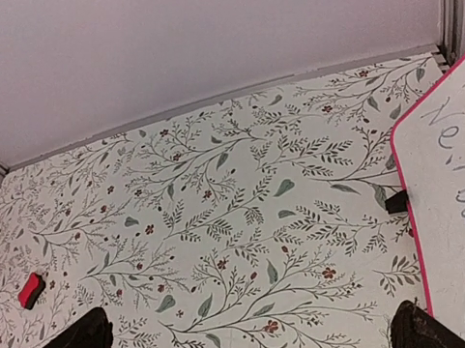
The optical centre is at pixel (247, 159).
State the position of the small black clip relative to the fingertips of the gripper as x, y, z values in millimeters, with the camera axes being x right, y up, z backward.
(167, 2, -249)

